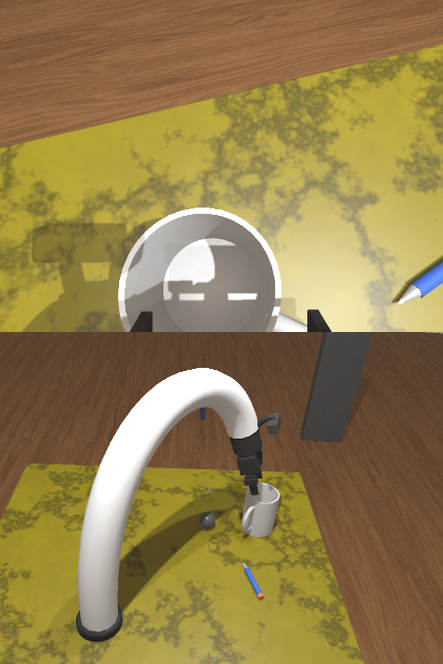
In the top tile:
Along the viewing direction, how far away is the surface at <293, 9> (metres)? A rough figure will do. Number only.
1.4

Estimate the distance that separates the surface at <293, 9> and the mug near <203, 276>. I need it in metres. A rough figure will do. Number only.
1.4

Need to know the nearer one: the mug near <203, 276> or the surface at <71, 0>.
mug near <203, 276>

